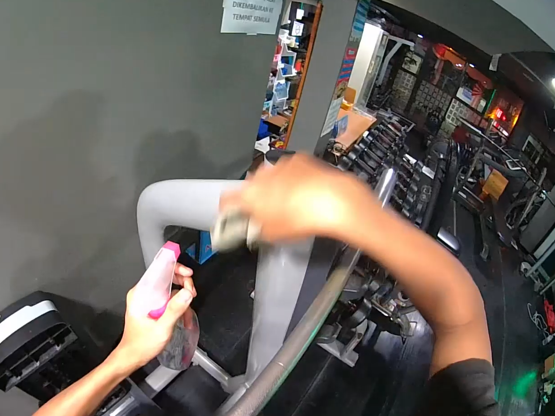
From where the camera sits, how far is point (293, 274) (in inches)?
17.92

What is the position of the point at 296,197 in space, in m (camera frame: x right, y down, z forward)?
(0.015, -0.009, 0.224)

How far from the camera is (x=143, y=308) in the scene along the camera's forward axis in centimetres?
24.5

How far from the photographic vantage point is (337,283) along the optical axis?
417 mm

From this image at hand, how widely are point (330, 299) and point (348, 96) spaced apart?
2359 millimetres

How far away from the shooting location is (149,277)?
0.242 m

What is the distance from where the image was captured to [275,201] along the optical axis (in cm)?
23.3

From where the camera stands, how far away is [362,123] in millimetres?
2241

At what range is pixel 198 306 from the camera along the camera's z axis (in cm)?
154.8

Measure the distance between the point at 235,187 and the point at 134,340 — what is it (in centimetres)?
19.7

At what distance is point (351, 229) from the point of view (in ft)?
0.710

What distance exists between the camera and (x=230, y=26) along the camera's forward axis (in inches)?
26.30

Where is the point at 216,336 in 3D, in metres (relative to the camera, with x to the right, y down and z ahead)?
(-0.331, 0.741, 1.454)

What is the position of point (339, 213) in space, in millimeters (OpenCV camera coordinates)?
(49, 4, 215)

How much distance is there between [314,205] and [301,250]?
0.674 ft
